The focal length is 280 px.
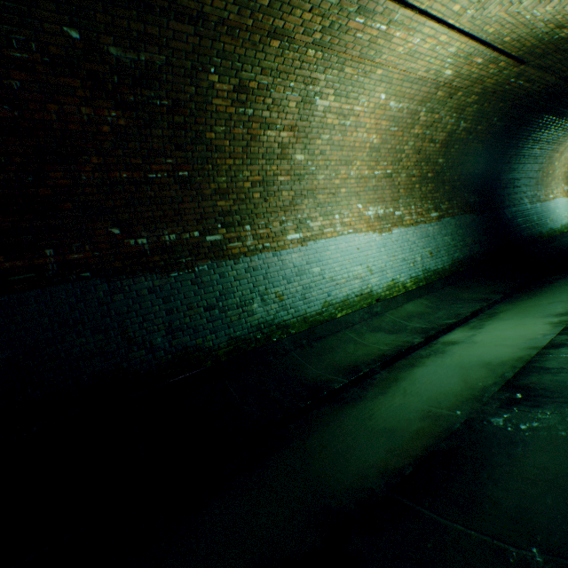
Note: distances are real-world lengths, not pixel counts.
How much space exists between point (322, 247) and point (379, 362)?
2638 millimetres

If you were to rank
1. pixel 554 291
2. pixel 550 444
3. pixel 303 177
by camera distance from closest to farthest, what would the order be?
pixel 550 444 → pixel 303 177 → pixel 554 291

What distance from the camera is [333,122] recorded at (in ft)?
17.8

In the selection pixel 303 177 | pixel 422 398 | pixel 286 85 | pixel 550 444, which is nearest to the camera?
pixel 550 444

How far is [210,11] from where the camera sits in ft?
10.3

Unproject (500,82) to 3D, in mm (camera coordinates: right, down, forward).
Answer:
(4833, -4496, 6352)

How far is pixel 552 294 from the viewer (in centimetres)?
587

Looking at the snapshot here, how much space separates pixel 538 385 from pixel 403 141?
6140 mm

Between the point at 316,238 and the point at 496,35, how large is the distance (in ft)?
15.0

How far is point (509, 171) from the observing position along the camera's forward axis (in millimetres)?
10812

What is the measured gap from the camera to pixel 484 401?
2.72 m

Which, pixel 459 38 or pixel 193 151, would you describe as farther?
pixel 459 38

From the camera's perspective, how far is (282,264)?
5363 mm

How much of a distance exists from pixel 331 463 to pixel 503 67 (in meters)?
7.94

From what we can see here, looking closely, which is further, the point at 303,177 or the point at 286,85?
the point at 303,177

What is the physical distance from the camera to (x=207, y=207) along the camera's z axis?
184 inches

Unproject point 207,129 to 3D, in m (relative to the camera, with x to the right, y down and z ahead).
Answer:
(-1.16, -2.34, 4.30)

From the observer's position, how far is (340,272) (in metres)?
6.07

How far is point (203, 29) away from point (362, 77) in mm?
2876

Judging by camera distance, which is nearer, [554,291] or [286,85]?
[286,85]

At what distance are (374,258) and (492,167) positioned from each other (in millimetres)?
6976

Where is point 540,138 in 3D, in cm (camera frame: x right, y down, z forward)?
(965, -550, 1070)

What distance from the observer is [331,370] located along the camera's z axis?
435cm
